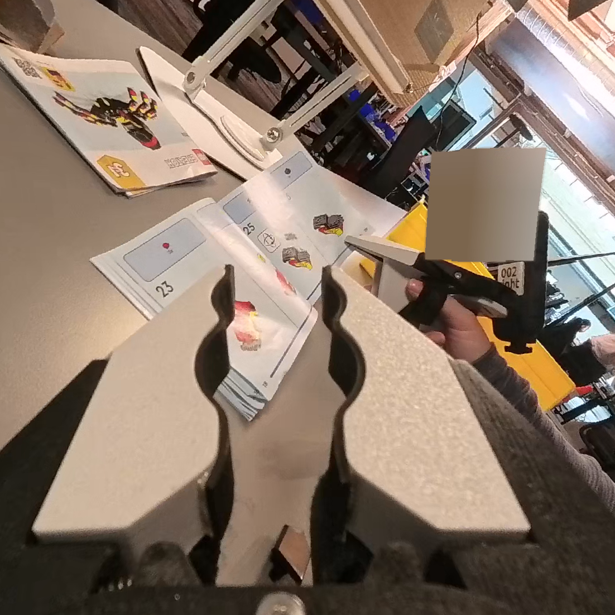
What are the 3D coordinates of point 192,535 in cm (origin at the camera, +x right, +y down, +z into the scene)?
(-1.8, 3.6, 6.9)

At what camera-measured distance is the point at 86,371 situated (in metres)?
0.088

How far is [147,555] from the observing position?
0.061 meters

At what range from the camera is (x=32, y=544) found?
0.193 ft

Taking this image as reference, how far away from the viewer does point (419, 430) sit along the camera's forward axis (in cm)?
8.0

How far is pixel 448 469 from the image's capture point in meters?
0.073

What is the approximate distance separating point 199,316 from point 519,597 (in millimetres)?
80

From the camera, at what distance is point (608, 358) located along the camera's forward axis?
290.9 cm

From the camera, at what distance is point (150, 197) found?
0.270 meters

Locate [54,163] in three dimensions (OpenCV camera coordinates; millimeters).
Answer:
(-126, -71, 219)

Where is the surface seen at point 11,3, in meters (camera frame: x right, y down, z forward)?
(-0.154, -0.157, 0.229)

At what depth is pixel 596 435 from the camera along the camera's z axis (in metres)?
4.261

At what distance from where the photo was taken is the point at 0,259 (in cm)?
15.8
